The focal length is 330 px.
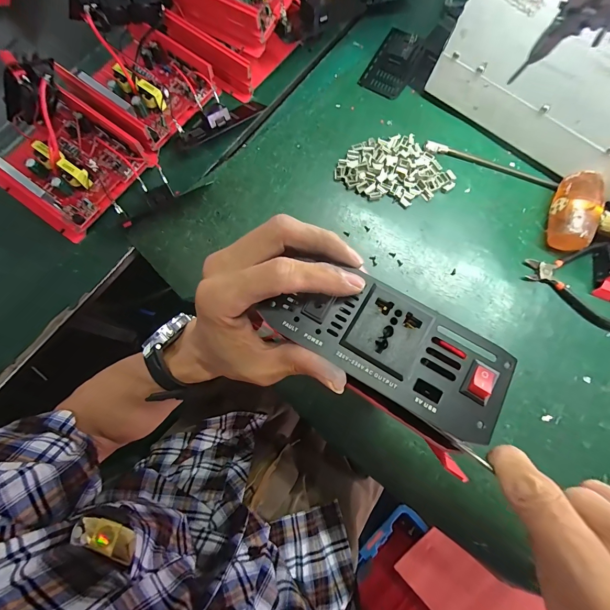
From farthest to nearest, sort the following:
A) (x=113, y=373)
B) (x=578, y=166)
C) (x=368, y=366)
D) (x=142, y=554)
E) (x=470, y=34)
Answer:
(x=578, y=166) → (x=470, y=34) → (x=113, y=373) → (x=142, y=554) → (x=368, y=366)

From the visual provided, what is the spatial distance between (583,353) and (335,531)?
432mm

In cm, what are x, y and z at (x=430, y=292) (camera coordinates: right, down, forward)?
(17.2, -1.7, 46.0)

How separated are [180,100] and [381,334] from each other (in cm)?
49.2

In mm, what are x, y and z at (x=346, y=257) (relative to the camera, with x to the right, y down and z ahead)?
(24, -28, 195)

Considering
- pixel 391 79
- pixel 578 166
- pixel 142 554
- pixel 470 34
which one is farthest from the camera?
pixel 391 79

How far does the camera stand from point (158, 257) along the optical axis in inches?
17.53

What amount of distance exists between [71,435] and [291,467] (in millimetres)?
310

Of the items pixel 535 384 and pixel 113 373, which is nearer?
pixel 113 373

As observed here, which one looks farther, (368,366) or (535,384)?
(535,384)

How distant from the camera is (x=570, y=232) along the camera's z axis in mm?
452

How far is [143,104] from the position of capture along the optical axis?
449mm

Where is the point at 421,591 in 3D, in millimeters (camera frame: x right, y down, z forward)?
(260, 646, 749)

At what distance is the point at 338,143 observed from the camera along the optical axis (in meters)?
0.505

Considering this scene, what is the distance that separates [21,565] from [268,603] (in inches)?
7.90

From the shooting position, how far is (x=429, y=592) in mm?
748

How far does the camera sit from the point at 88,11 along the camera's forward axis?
395mm

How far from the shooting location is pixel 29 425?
320 millimetres

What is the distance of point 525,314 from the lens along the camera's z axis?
1.518ft

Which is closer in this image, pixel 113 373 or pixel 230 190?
pixel 113 373

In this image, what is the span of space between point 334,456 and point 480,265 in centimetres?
38.1

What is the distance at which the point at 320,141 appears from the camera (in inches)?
19.78

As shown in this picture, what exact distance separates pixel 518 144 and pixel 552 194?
0.296ft
